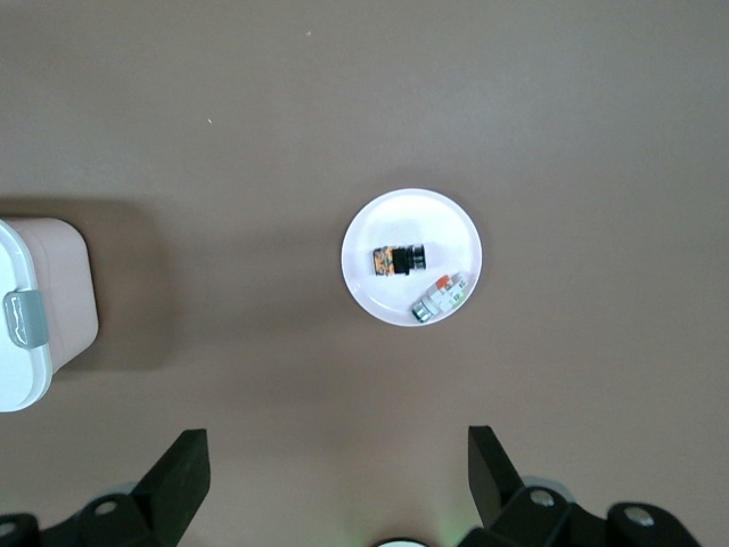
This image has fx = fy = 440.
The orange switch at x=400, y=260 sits 57.5 cm from the camera.
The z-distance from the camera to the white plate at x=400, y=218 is 58.2 cm.
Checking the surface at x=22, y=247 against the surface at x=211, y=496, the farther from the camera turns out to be the surface at x=211, y=496.
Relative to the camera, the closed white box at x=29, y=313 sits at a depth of 47.9 cm.
